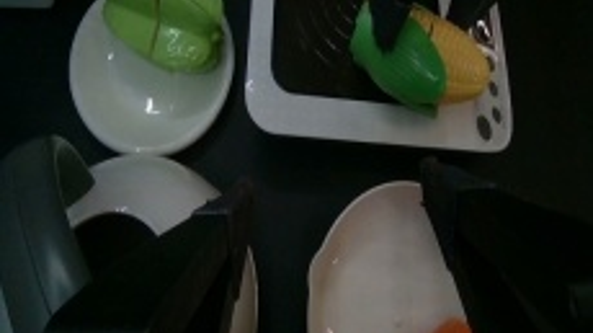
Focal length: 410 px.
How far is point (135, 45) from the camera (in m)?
0.240
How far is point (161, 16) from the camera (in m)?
0.237
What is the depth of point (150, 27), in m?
0.239
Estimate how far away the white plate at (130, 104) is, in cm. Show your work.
True span ≈ 9.5 cm
Edges: (71, 66), (225, 95)
Span in the image = sqrt((225 - 71)^2 + (95 - 66)^2) = 157 px
Distance = focal length * true span / span in the image = 410 * 9.5 / 157 = 24.8 cm
